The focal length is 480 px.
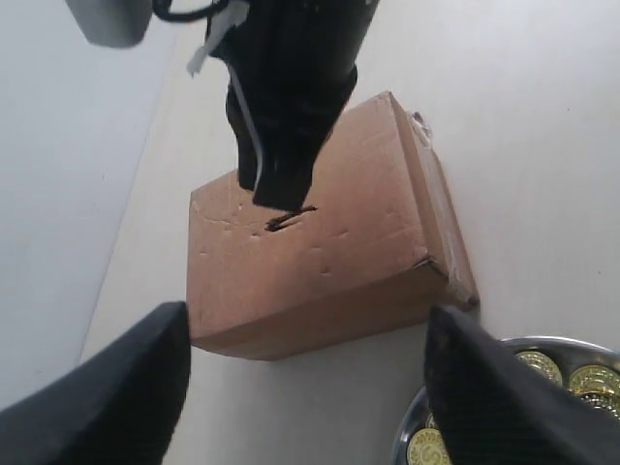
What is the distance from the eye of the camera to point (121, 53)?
692 millimetres

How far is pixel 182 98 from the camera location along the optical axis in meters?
0.70

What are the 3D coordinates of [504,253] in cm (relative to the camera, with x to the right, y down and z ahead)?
(14.2, 3.1, 34.9)

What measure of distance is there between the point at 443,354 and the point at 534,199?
0.930 feet

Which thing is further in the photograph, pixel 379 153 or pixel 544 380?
pixel 379 153

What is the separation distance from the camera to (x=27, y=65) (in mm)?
575

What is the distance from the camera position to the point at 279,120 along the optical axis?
8.75 inches

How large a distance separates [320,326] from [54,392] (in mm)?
277

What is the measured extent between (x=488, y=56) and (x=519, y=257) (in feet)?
0.62

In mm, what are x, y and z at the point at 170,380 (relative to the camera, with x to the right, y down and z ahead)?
(-30, 37, 104)

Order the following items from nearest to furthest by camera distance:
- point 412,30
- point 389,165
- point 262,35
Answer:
point 262,35 → point 389,165 → point 412,30

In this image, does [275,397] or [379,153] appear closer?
[379,153]

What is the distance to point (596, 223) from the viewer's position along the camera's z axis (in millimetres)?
323

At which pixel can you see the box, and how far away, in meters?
(368,223), 0.297 meters

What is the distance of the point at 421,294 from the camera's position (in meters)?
0.30

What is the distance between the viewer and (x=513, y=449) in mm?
75

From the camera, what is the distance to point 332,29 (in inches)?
7.66

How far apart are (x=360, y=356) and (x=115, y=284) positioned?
368 millimetres
